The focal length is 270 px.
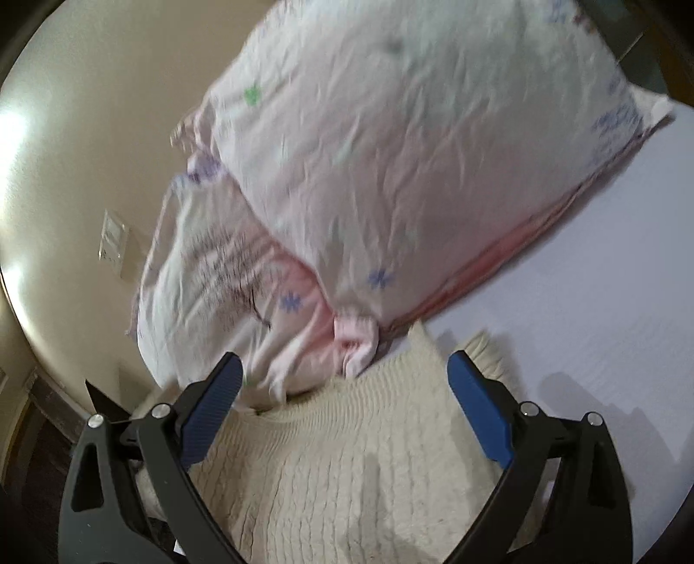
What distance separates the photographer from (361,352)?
10.79 inches

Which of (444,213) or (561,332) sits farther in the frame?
(444,213)

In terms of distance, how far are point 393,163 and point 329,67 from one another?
90 millimetres

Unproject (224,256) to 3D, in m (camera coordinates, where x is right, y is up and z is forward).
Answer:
(-0.145, 0.035, 0.289)

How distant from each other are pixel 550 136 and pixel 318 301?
293 mm

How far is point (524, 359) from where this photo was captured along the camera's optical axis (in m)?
0.148

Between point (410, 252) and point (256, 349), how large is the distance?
0.718ft

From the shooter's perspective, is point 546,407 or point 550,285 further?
point 550,285

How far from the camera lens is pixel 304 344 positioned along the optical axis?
0.301 m

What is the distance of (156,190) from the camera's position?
0.374 meters

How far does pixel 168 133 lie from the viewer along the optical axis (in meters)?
0.320

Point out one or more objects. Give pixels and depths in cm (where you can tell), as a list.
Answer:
- wall plate (112, 243)
- large pink pillow (412, 152): 16.7 cm
- sheet (586, 304)

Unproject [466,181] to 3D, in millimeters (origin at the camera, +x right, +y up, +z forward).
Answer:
(86, 77, 171)

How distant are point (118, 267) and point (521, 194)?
0.769 metres

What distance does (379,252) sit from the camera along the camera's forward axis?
218 mm

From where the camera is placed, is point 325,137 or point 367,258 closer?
point 325,137

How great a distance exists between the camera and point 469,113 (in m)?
0.143

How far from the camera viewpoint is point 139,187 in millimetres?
372
